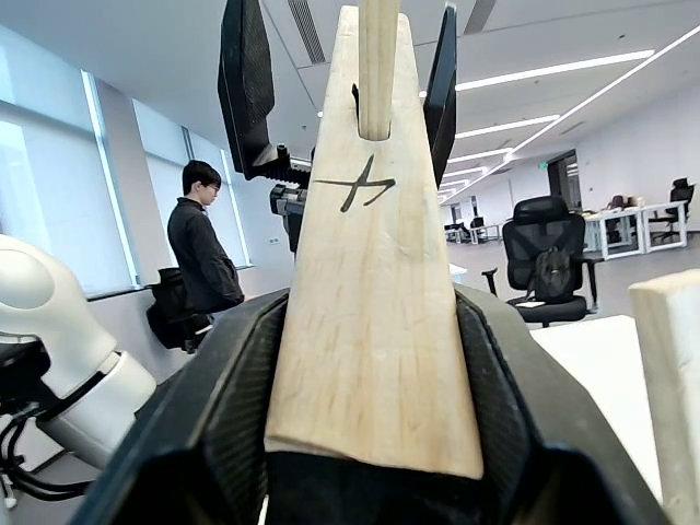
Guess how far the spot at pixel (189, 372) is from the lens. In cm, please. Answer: Depth: 6.1cm.
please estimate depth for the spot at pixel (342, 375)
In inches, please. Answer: Looks like 2.9in.
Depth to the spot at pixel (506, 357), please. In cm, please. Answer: 6.2cm.
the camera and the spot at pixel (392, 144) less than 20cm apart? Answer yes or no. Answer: Yes.
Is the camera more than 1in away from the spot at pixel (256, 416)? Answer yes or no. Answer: Yes.
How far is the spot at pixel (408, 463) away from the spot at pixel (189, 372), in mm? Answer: I'd say 45mm.
